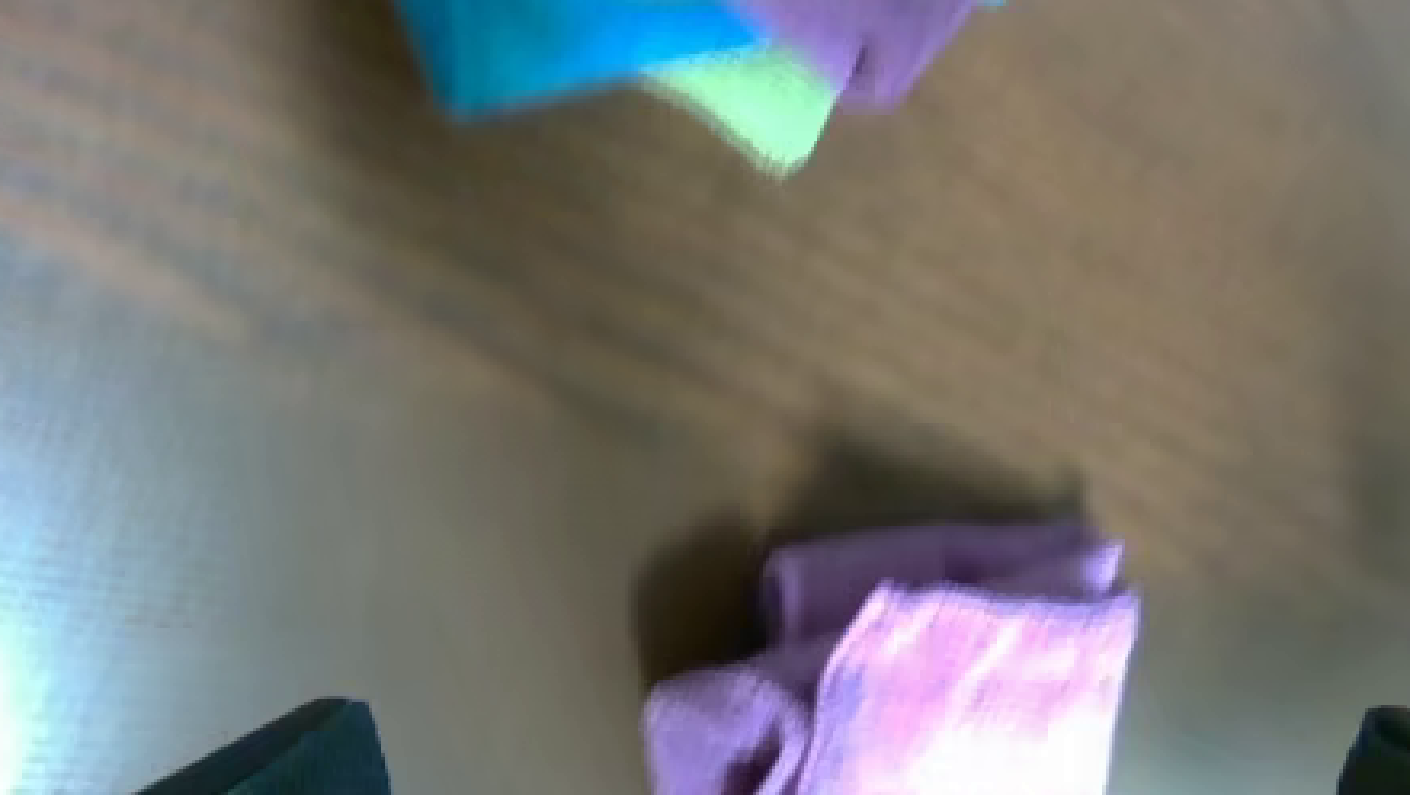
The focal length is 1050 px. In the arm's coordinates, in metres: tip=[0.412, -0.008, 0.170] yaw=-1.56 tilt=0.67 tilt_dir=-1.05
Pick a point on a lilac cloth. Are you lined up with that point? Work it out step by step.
Lilac cloth: at (882, 758)
Going straight down, the gripper lands at: (411, 433)
Offset right in the picture ≈ 0.098 m
Offset up in the picture ≈ -0.086 m
Picture right, in the arm's axes = (cos(yaw), sin(yaw)) = (cos(-1.56), sin(-1.56)) = (0.011, -1.000)
Picture up, in the arm's axes = (-sin(yaw), cos(yaw)) = (1.000, 0.011)
Move = offset right · picture right + offset up · picture up = 0.098 · (0.011, -1.000) + (-0.086) · (1.000, 0.011) = (-0.085, -0.099) m
Goal = tip + move = (0.412, -0.008) + (-0.085, -0.099) = (0.327, -0.107) m
Length of the move = √((-0.085)² + (-0.099)²) = 0.130 m
Lined up (within 0.02 m)? 0.130 ≥ 0.02, so no
